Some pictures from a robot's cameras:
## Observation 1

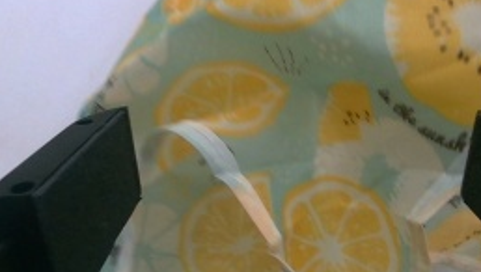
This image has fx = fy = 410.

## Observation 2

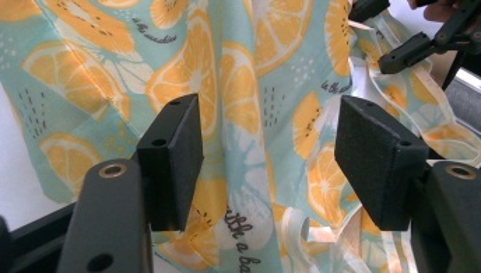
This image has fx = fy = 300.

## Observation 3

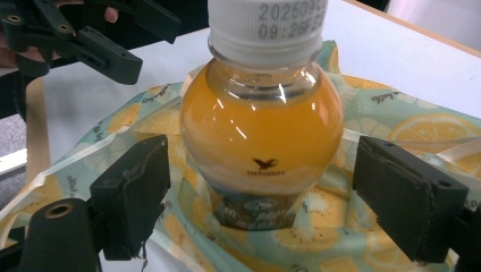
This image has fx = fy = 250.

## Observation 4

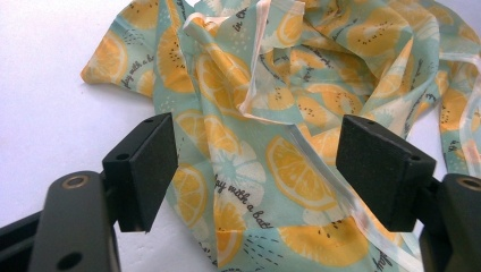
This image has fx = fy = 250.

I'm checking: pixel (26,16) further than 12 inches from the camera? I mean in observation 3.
No.

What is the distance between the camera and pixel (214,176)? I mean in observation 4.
4.7 inches.

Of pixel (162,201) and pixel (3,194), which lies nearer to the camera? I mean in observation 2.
Pixel (162,201).

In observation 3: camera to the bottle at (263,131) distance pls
2.9 inches.

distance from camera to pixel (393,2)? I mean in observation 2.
14.7 inches.

